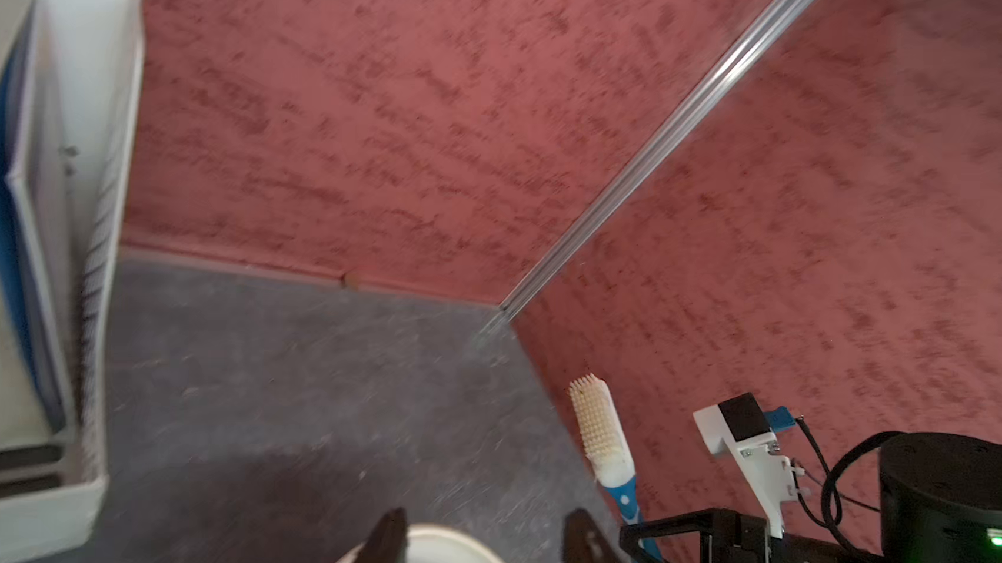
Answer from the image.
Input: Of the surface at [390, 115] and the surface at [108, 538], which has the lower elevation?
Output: the surface at [108, 538]
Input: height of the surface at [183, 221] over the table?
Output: 28 millimetres
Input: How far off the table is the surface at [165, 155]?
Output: 109 millimetres
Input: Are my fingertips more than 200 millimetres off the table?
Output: yes
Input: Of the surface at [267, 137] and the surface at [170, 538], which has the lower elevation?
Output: the surface at [170, 538]
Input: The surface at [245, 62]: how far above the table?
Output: 234 millimetres
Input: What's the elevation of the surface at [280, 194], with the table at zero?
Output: 101 millimetres
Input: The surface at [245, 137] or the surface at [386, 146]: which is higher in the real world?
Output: the surface at [386, 146]
